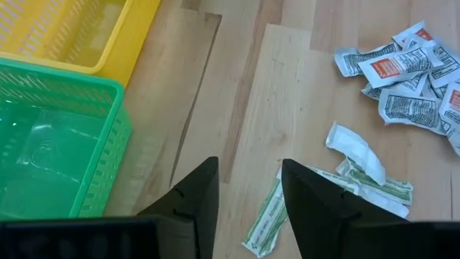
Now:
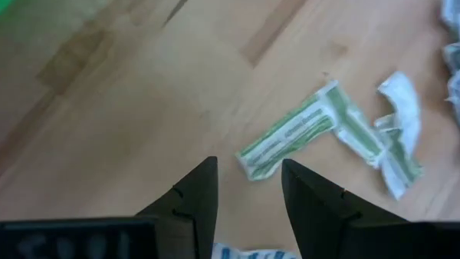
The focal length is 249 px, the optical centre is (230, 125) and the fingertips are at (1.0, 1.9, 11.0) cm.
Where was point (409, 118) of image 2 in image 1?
[362, 154]
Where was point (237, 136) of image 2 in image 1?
[237, 230]
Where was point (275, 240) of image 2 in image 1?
out of view
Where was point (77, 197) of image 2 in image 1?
out of view
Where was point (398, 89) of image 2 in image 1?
[341, 139]
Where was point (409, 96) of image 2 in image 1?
[353, 139]
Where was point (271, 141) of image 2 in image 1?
[262, 224]
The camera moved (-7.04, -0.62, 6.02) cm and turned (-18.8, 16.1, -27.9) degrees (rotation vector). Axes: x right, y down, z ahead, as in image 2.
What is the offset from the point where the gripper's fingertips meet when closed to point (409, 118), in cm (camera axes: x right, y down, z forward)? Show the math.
Same point in image 1: (362, 154)
Lens distortion: small
Corrected for the turn = (362, 154) rotated by (18.8, -16.1, 27.9) degrees = (276, 112)
Disparity in x = 276 - 409 = -133 px
Pixels from centre = 276 - 230 = 46 px
Depth = (focal length * move right - pixels from centre * move ahead) / disparity = (249 * (-7.04) - 46 * 6.02) / (-133) = (-1752.96 - 276.92) / (-133) = -2029.88 / (-133) = 15.3 cm
Right of the camera = (x - centre x) * depth / focal length = (409 - 230) * 15.3 / 249 = 11.0 cm
Down from the camera = (y - centre y) * depth / focal length = (118 - 125) * 15.3 / 249 = -0.4 cm
From the fingertips = (right, down, depth) - fingertips = (11.0, -0.4, 15.3) - (1.0, 1.9, 11.0) = (10.0, -2.3, 4.3) cm
Between the fingers? no
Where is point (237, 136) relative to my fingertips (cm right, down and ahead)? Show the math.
Same point in image 1: (237, 230)
Lens distortion: small
Corrected for the turn = (237, 230) rotated by (18.8, -16.1, 27.9) degrees = (140, 123)
Disparity in x = 140 - 237 = -97 px
Pixels from centre = 140 - 230 = -90 px
Depth = (focal length * move right - pixels from centre * move ahead) / disparity = (249 * (-7.04) - (-90) * 6.02) / (-97) = (-1752.96 - (-541.8)) / (-97) = -1211.16 / (-97) = 12.5 cm
Right of the camera = (x - centre x) * depth / focal length = (237 - 230) * 12.5 / 249 = 0.4 cm
Down from the camera = (y - centre y) * depth / focal length = (136 - 125) * 12.5 / 249 = 0.6 cm
From the fingertips = (right, down, depth) - fingertips = (0.4, 0.6, 12.5) - (1.0, 1.9, 11.0) = (-0.6, -1.3, 1.5) cm
Between the fingers? no
